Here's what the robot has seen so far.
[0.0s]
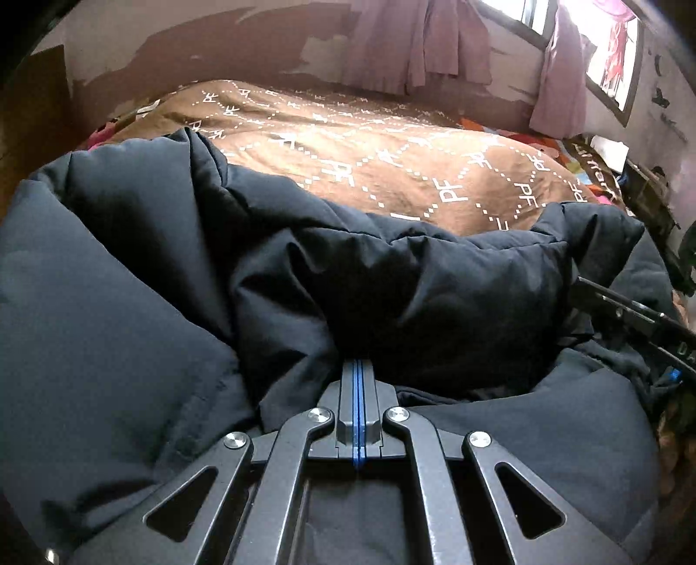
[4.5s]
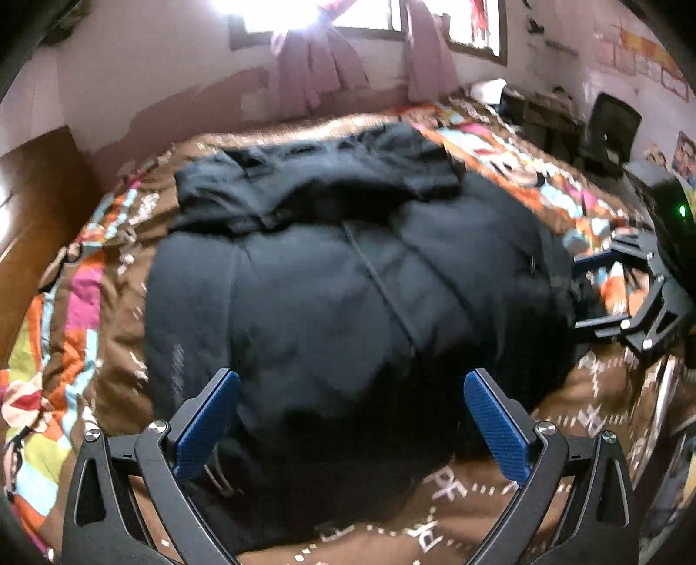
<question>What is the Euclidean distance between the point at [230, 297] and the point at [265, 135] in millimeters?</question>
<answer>around 973 millimetres</answer>
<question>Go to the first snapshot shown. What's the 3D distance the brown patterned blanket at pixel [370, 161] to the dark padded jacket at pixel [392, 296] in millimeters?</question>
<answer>around 163 millimetres</answer>
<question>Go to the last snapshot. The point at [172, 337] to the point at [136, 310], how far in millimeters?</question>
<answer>around 129 millimetres</answer>
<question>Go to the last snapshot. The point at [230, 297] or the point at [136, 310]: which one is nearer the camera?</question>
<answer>the point at [230, 297]</answer>
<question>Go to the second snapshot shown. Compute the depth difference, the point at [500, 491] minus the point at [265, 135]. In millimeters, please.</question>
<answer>around -742 millimetres</answer>
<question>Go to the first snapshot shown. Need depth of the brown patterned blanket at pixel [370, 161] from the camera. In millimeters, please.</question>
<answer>around 227 millimetres</answer>
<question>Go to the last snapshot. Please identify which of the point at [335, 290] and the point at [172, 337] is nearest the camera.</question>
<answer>the point at [172, 337]</answer>
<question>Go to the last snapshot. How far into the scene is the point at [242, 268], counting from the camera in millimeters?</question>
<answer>around 181 millimetres</answer>
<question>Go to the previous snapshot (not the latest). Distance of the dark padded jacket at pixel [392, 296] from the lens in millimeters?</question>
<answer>around 120 millimetres</answer>
